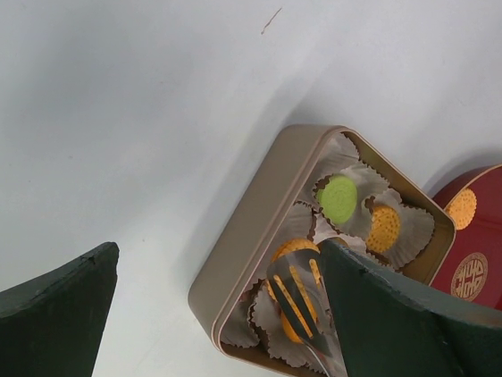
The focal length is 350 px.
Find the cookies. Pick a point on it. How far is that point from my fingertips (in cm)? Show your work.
Where the fingertips would meet: pixel (218, 248), depth ≈ 14.9 cm
Cookies: pixel (337, 197), depth ≈ 30.8 cm
Forward = object depth − fingertip depth = 30.8 − 14.9 = 15.9 cm
Right of the fingertips ≈ 10.3 cm
Down from the fingertips ≈ -2.6 cm
Straight-line distance = √(forward² + right² + down²) = √(15.9² + 10.3² + (-2.6)²) = 19.1 cm
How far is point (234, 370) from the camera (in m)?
0.321
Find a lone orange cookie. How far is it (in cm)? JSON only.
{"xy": [462, 207], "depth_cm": 37.8}
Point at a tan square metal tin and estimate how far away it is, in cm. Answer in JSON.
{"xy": [242, 227], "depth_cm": 26.2}
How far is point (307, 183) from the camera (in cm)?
28.6
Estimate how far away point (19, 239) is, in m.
0.223
